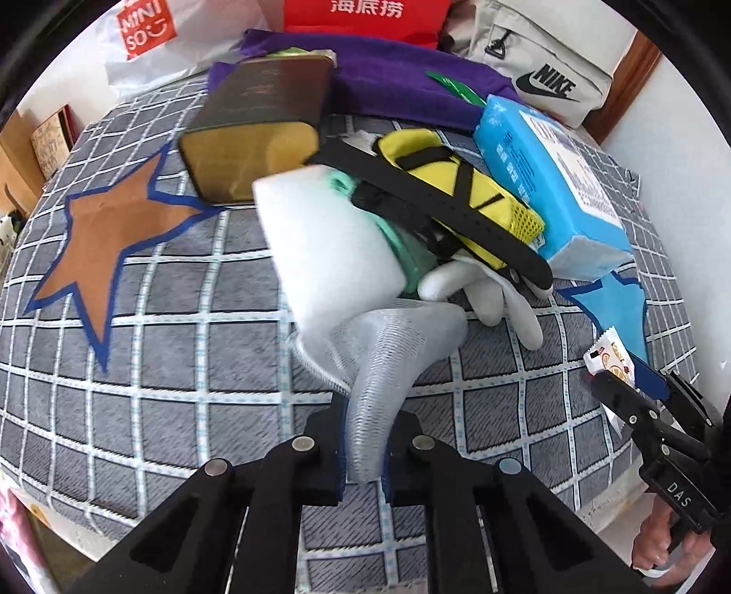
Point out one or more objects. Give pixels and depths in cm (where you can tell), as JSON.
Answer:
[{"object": "pale mesh cloth", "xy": [388, 347]}, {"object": "grey checked bedspread", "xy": [150, 402], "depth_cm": 10.5}]

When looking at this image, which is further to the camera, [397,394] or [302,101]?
[302,101]

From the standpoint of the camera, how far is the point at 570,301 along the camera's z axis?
0.169 meters

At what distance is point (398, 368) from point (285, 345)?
0.060 m

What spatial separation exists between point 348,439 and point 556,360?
0.145m

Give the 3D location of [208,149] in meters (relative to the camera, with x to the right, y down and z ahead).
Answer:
(-0.082, -0.080, 0.119)

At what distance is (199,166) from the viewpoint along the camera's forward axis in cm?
12.8

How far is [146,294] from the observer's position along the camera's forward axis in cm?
12.5

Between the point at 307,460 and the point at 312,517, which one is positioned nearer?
the point at 307,460

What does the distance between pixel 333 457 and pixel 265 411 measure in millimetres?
59

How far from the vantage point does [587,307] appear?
170mm

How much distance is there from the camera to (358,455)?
7.9 cm

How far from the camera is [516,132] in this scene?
0.541 feet

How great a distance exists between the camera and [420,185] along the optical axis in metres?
0.119

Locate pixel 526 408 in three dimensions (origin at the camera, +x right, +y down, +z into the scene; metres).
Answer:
(0.094, 0.063, 0.135)

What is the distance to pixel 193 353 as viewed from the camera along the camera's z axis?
119 mm

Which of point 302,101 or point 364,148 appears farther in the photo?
point 364,148

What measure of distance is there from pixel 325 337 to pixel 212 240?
98 mm
